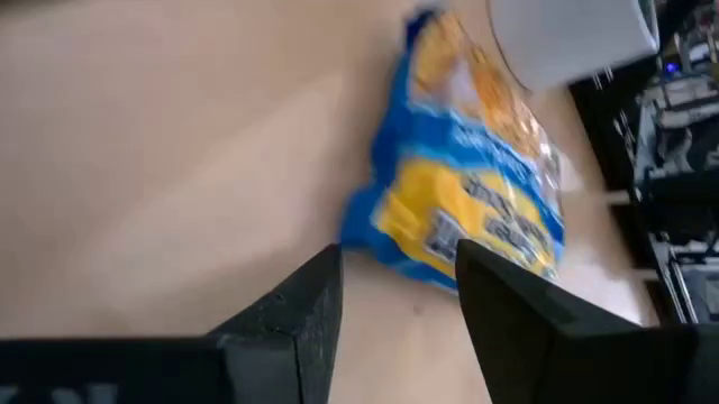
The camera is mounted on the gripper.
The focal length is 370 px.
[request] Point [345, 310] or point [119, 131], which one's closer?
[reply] point [119, 131]
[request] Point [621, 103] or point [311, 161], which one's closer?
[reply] point [311, 161]
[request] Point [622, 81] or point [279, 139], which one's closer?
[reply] point [279, 139]
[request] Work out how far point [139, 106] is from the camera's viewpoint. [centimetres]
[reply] 9.2 cm
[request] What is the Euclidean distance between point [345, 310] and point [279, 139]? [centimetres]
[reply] 6.3 cm
